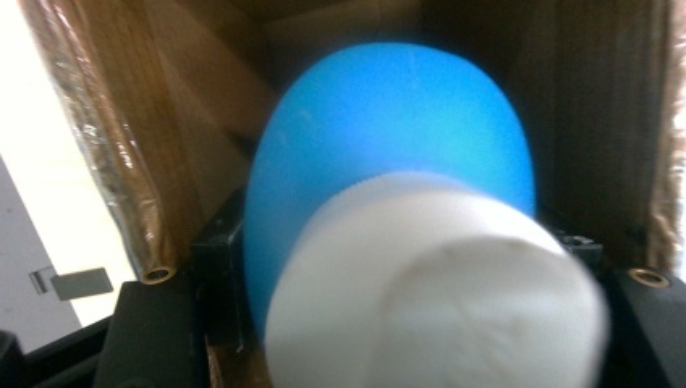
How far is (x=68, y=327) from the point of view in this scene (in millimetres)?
288

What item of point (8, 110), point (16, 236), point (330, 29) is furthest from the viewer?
point (16, 236)

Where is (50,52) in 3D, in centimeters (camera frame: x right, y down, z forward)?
(-4.4, -2.1, 5.3)

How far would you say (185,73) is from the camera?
0.081 m

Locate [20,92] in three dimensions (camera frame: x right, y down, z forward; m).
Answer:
(-0.216, -0.068, 0.233)

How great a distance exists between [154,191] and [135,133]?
11mm

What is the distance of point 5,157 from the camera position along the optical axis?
0.248 metres

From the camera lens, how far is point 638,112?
0.199ft

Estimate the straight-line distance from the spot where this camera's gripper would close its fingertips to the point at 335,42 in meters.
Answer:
0.124

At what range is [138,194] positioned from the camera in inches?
2.32

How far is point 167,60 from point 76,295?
29.0 centimetres

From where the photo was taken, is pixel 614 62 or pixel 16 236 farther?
pixel 16 236

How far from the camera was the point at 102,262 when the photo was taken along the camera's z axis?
0.268m

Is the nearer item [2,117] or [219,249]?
[219,249]

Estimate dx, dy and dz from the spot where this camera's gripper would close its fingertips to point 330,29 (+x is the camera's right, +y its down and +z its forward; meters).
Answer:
(-0.016, -0.099, 0.081)

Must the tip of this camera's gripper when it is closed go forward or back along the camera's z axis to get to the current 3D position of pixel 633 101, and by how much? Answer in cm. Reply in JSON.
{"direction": "back", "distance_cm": 5.2}

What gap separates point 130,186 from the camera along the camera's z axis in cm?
6.0

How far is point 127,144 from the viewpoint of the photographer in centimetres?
6.1

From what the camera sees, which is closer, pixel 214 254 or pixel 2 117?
pixel 214 254

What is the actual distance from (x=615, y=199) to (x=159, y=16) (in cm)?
10.1

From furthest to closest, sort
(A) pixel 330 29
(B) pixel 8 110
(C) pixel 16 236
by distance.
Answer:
(C) pixel 16 236 > (B) pixel 8 110 > (A) pixel 330 29

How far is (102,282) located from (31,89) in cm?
14.6

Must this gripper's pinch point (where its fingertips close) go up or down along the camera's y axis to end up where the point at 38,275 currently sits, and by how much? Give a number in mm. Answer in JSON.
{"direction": "down", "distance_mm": 57}

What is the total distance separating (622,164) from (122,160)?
90 mm

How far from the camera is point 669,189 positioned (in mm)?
59

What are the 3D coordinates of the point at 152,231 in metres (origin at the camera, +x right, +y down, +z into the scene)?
(-0.033, 0.007, 0.061)

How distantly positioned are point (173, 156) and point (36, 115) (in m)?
0.246
